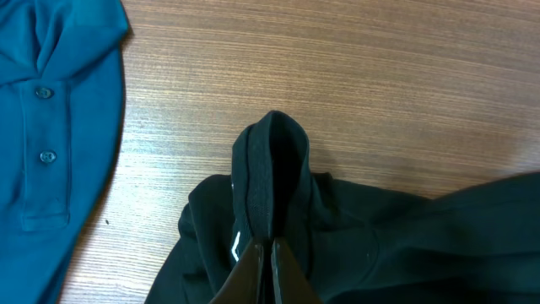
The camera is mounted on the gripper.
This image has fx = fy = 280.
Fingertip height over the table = 18.1 cm
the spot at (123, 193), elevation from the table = 0.0 cm
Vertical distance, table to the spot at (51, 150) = 1.7 cm
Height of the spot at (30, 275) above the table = 2.0 cm
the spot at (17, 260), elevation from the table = 1.9 cm
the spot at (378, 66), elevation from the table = 0.0 cm
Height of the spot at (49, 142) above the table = 1.7 cm
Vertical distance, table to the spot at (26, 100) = 2.5 cm
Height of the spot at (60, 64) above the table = 1.8 cm
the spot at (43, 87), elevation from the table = 2.1 cm
